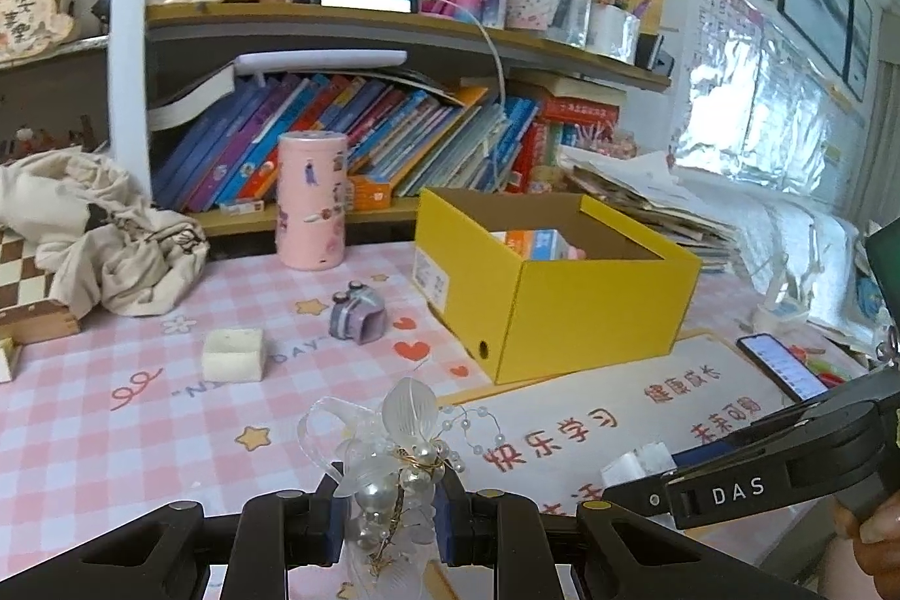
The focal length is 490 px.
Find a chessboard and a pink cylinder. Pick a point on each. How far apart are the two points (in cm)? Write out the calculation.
Chessboard: at (2, 294), depth: about 38.1 cm
Pink cylinder: at (311, 158), depth: about 51.7 cm
Gap in the image plane: about 34.9 cm
Depth gap = 51.7 - 38.1 = 13.6 cm
Distance = sqrt(gap in the image plane^2 + depth gap^2) = sqrt(34.9^2 + 13.6^2) = 37.5 cm
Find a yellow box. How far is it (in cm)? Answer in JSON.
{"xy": [525, 317], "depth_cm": 39.1}
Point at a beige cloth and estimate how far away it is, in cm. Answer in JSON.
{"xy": [144, 255], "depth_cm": 46.8}
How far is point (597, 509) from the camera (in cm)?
9.0
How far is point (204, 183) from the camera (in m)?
0.623
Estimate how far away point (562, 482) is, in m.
0.334
